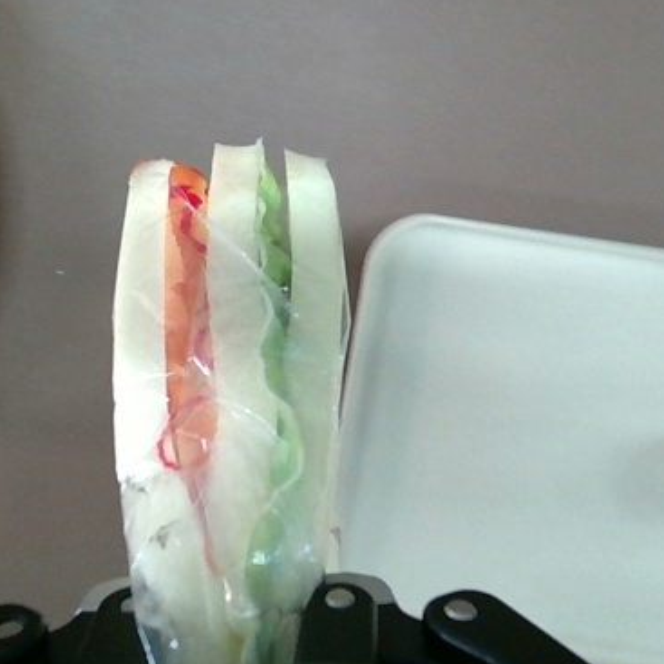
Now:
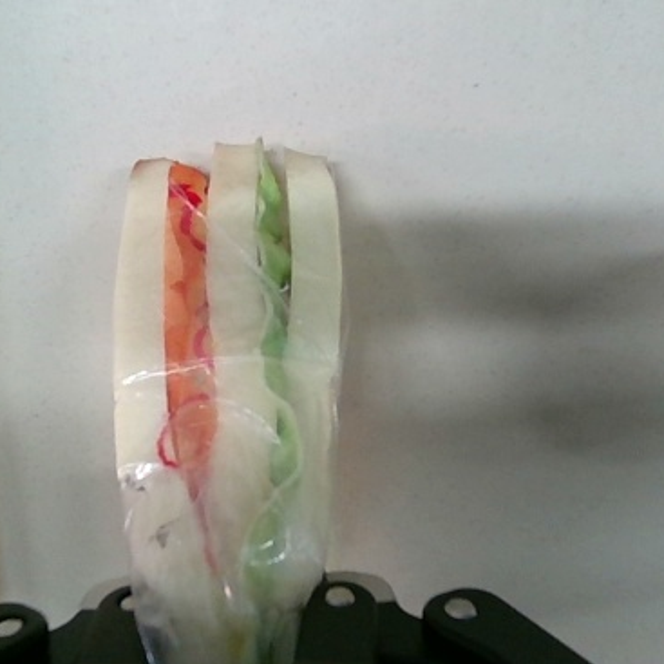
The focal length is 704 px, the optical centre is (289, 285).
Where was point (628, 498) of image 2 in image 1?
[651, 536]
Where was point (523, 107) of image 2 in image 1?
[641, 354]
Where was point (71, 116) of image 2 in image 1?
[435, 320]
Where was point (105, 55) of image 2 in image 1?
[460, 296]
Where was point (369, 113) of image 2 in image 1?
[573, 344]
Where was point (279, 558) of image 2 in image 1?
moved
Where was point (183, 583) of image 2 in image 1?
moved
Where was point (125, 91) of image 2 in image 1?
[464, 314]
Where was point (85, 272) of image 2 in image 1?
[421, 391]
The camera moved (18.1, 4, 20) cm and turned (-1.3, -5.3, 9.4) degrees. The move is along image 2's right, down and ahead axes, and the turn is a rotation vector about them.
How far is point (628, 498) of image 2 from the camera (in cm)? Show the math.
Match in image 1: (651, 536)
Lens distortion: small
Without the rotation = (651, 536) rotated by (1.3, 5.3, -9.4) degrees = (772, 461)
Parallax in x = 772 - 628 = 144 px
Pixels from centre = 772 - 289 = 483 px
Depth = (focal length · move right - pixels from centre · move ahead) / parallax = (704 · 18.1 - 483 · 20) / 144 = (12742.4 - 9660) / 144 = 3082.4 / 144 = 21.4 cm
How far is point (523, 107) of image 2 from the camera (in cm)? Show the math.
Match in image 1: (641, 354)
Lens distortion: small
Without the rotation = (641, 354) rotated by (1.3, 5.3, -9.4) degrees = (732, 274)
Parallax in x = 732 - 523 = 209 px
Pixels from centre = 732 - 289 = 443 px
Depth = (focal length · move right - pixels from centre · move ahead) / parallax = (704 · 18.1 - 443 · 20) / 209 = (12742.4 - 8860) / 209 = 3882.4 / 209 = 18.6 cm
